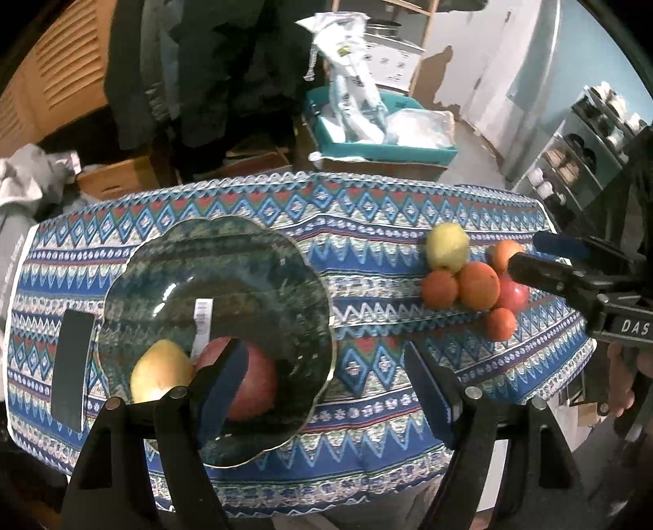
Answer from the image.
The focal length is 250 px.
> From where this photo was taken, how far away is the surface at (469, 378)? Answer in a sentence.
The surface at (469, 378) is at a depth of 25.4 centimeters.
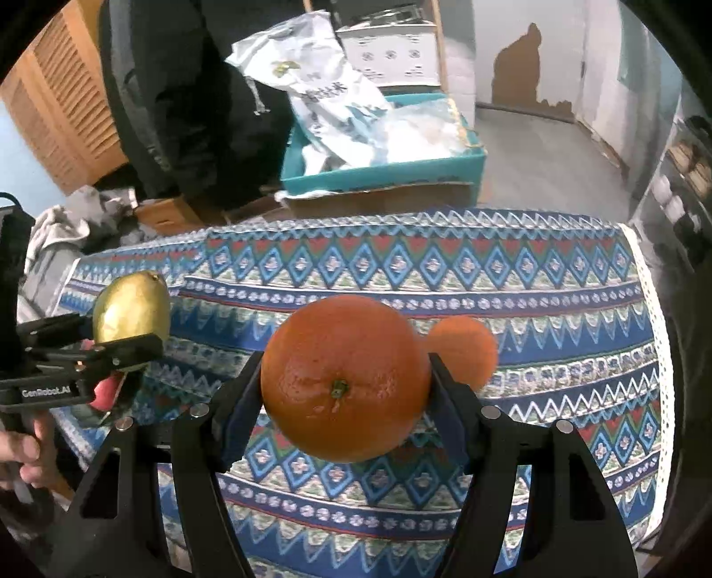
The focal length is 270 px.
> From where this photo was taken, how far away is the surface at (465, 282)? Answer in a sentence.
The surface at (465, 282) is at a depth of 26.3 centimeters.
